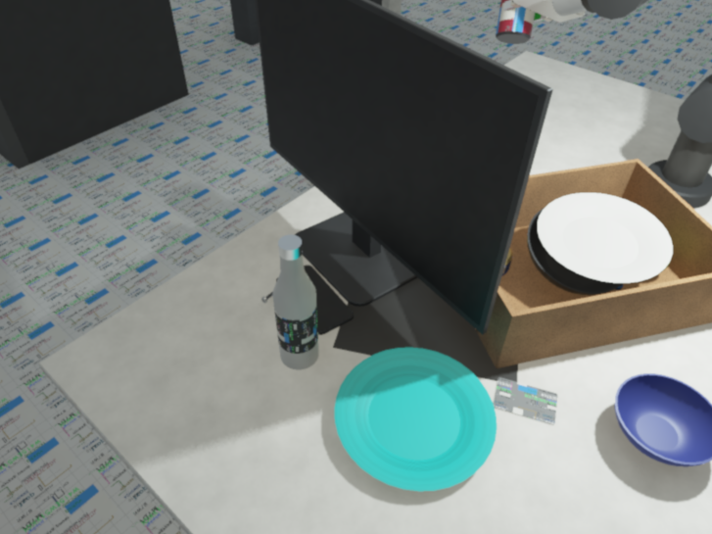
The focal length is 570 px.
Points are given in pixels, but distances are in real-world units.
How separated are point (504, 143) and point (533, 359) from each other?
385mm

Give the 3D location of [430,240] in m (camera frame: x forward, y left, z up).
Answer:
(0.820, -0.108, 0.038)

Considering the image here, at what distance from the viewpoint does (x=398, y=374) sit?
2.765ft

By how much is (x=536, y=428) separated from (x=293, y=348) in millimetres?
358

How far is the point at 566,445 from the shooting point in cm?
77.4

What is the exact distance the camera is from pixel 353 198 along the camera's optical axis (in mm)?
958

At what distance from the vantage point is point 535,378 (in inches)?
33.50

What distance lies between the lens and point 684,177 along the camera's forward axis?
113.4 centimetres

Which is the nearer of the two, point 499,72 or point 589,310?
point 499,72

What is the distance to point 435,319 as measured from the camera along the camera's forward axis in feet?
3.049

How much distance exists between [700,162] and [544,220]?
0.391 m

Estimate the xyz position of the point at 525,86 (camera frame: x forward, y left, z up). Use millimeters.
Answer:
(571, -170, 181)

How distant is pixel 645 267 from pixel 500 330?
0.892ft

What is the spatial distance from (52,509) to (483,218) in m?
1.302

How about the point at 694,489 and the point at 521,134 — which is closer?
the point at 521,134

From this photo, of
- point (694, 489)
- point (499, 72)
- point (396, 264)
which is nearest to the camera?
point (499, 72)

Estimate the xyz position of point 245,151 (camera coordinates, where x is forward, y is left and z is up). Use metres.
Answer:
(2.529, 0.498, 0.520)

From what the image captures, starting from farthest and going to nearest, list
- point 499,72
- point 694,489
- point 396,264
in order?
point 396,264, point 694,489, point 499,72

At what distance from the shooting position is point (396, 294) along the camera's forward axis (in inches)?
38.14

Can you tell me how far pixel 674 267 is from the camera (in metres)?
1.010

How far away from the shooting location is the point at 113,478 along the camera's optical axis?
1436 mm

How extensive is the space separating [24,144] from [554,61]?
83.18 inches
